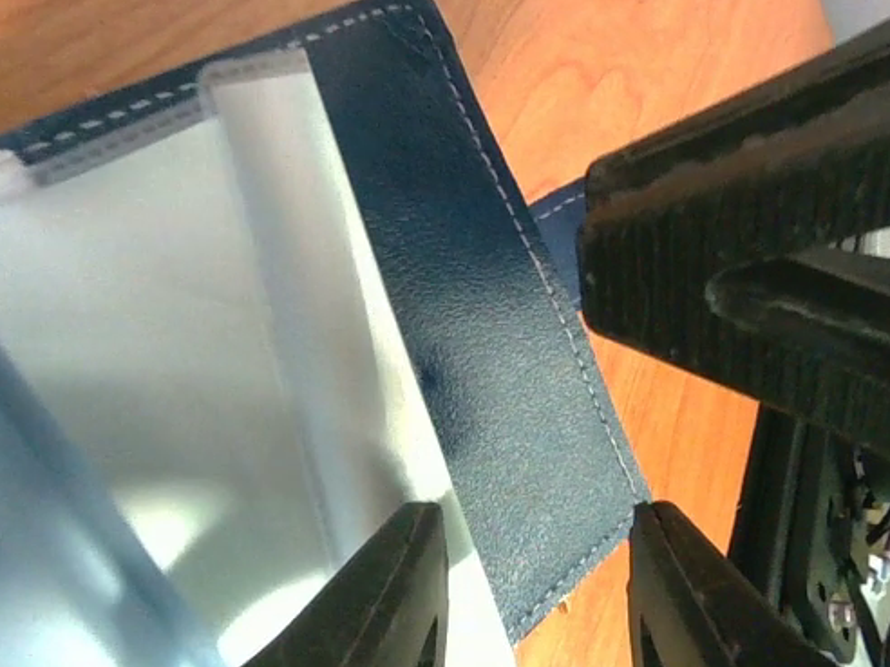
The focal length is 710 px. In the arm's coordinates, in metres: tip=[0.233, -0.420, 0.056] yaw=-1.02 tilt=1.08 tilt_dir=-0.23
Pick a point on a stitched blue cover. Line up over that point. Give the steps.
Stitched blue cover: pixel (545, 476)
Spot straight below the gripper: (455, 540)
Error right in the picture ≈ 0.017 m
Error up in the picture ≈ 0.010 m
Picture right, in the arm's axes = (cos(yaw), sin(yaw)) = (cos(-1.02), sin(-1.02)) = (0.523, -0.852)
Picture up, in the arm's axes = (-sin(yaw), cos(yaw)) = (0.852, 0.523)
Move = error right × picture right + error up × picture up = 0.017 × (0.523, -0.852) + 0.010 × (0.852, 0.523) = (0.017, -0.009) m
Target = tip + move = (0.233, -0.420) + (0.017, -0.009) = (0.250, -0.429) m
Distance to move = √(0.017² + (-0.009)²) = 0.019 m
Lined up already (within 0.02 m)? 0.019 < 0.02, so yes
